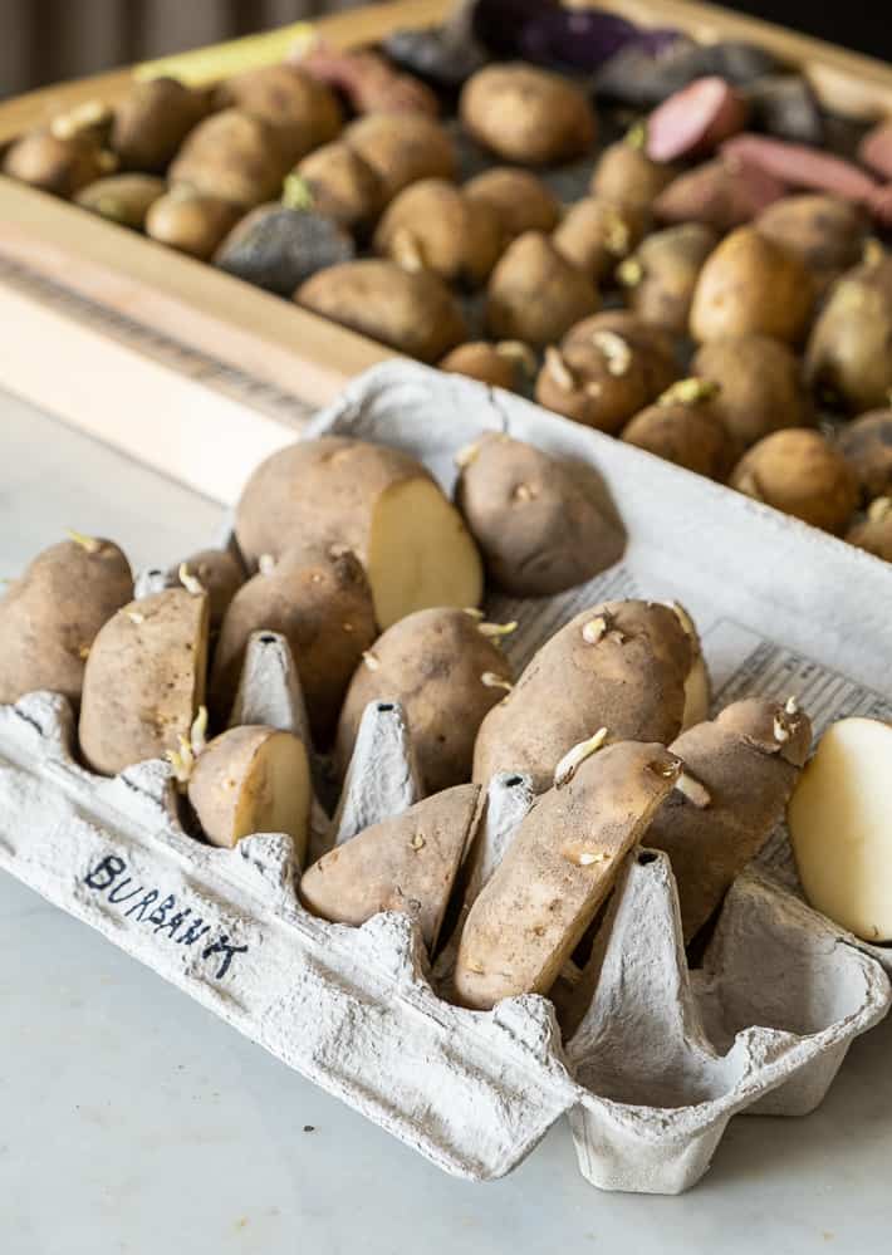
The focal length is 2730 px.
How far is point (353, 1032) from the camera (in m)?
0.745
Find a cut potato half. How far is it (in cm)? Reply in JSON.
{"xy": [253, 787], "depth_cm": 79.4}
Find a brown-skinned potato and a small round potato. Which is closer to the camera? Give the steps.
Brown-skinned potato: at (559, 872), depth ≈ 73.6 cm
Small round potato: at (388, 305), depth ≈ 110.5 cm
Comparison: 73.6 < 110.5
Closer: brown-skinned potato
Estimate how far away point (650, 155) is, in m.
1.317
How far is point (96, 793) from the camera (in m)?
0.815
